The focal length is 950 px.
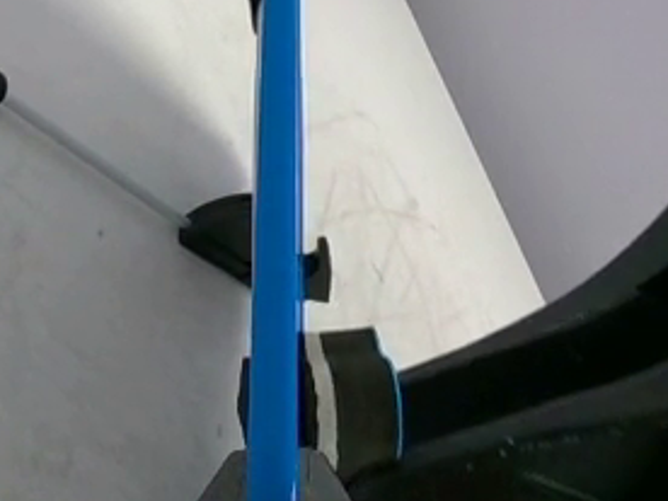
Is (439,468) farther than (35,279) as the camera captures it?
No

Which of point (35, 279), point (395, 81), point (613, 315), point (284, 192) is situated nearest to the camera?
point (284, 192)

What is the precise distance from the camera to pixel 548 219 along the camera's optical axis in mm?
830

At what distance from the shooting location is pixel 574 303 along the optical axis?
0.24 metres

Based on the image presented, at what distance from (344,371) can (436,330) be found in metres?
0.37

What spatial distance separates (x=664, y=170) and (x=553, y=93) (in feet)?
0.37

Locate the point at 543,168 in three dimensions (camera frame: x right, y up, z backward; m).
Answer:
(0.178, 0.068, -0.831)

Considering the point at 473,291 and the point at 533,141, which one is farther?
the point at 533,141

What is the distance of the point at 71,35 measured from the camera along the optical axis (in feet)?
1.25

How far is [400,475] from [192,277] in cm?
19.9

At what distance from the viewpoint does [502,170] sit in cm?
84.4

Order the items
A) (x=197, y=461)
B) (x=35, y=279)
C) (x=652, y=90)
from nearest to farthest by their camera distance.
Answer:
(x=35, y=279), (x=197, y=461), (x=652, y=90)

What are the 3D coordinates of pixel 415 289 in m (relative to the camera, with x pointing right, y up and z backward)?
(0.048, -0.024, -0.567)

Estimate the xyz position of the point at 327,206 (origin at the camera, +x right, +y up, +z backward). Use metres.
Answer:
(-0.004, 0.022, -0.516)

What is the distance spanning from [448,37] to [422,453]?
705 mm

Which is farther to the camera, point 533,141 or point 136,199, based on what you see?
point 533,141

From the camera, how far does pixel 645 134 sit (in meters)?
0.80

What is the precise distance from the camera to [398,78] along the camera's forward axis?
717 millimetres

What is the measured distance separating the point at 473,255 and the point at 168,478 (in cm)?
40.7

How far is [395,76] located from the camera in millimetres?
714

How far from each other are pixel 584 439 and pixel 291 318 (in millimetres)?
102

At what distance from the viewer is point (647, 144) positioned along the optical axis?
79.6cm

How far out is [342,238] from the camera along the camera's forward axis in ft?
1.68
